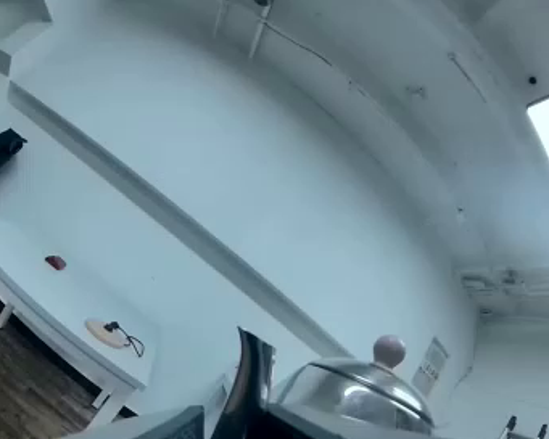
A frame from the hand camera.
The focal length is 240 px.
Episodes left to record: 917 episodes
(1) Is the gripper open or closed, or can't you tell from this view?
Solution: Can't tell from this view
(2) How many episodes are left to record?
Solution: 917 episodes
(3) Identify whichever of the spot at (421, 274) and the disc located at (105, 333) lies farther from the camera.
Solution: the spot at (421, 274)
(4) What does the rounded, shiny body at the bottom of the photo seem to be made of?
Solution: It seems to be made of polished metal.
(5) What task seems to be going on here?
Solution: Handling a kettle
